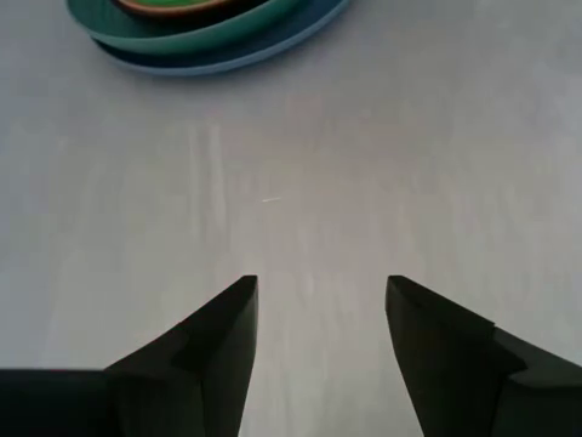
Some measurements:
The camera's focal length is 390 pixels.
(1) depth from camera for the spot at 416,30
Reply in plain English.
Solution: Approximately 29.7 centimetres.
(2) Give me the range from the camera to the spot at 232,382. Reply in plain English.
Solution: The spot at 232,382 sits about 7.4 centimetres away.
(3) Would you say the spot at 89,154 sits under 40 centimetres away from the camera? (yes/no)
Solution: yes
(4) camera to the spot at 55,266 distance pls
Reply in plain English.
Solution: I'd say 25.3 centimetres.
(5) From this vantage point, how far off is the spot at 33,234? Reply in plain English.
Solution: The depth is 26.9 centimetres.
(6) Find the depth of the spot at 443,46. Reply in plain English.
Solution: The depth is 28.4 centimetres.
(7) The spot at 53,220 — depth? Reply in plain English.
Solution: 27.2 centimetres, roughly.
